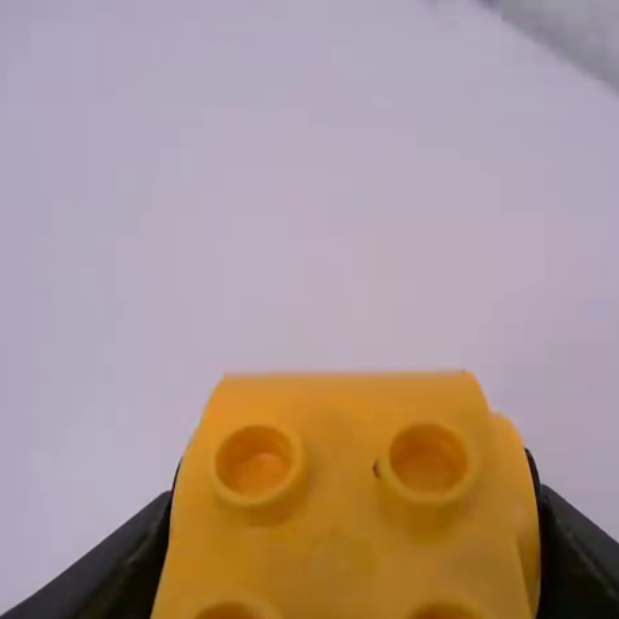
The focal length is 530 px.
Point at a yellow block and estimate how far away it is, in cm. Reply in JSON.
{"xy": [353, 507], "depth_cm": 6.7}
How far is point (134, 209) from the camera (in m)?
0.262
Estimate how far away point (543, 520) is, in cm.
8.2
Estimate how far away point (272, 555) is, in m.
0.064
